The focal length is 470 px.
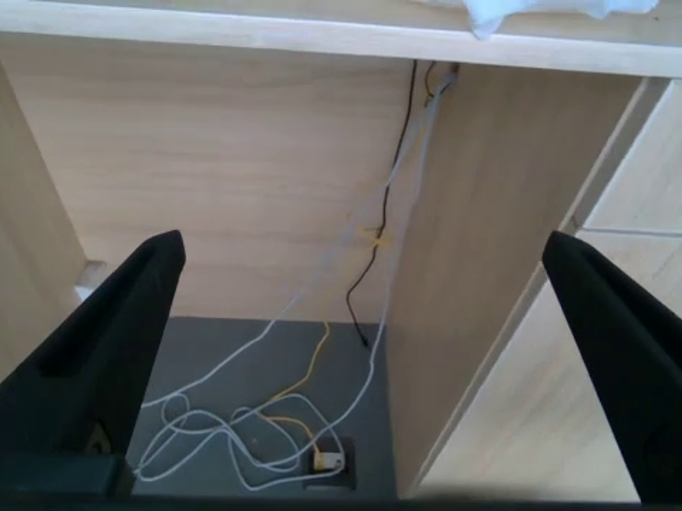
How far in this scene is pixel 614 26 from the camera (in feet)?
0.99

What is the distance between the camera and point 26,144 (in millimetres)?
875

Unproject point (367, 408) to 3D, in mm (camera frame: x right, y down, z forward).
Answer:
(62, 362, 1128)

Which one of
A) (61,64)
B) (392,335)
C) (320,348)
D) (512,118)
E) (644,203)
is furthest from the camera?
(320,348)

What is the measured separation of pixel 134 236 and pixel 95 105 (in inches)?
12.38

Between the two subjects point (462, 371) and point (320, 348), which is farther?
point (320, 348)

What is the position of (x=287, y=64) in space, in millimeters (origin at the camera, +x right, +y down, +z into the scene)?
(-87, -311, 800)

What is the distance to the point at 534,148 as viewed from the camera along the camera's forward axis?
48.6 centimetres

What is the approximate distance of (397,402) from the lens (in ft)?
3.46

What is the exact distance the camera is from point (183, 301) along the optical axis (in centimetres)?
123.4

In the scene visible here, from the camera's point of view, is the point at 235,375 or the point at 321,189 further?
the point at 235,375

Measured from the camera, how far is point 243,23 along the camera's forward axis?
0.29m

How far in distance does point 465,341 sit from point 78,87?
755 mm

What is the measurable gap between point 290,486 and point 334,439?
0.14 m

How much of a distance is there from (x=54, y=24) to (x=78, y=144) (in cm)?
69.9

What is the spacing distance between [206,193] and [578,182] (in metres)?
0.75

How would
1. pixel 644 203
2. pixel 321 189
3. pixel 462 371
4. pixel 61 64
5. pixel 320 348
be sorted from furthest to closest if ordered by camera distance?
pixel 320 348 → pixel 321 189 → pixel 61 64 → pixel 462 371 → pixel 644 203

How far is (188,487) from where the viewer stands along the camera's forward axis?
40.00 inches

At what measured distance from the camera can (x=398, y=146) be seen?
2.969 feet

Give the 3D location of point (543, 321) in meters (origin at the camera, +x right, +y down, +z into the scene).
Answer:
(0.206, 0.069, 0.495)

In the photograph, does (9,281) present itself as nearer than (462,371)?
No

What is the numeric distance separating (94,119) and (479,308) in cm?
73.8

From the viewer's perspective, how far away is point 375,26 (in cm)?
28.6
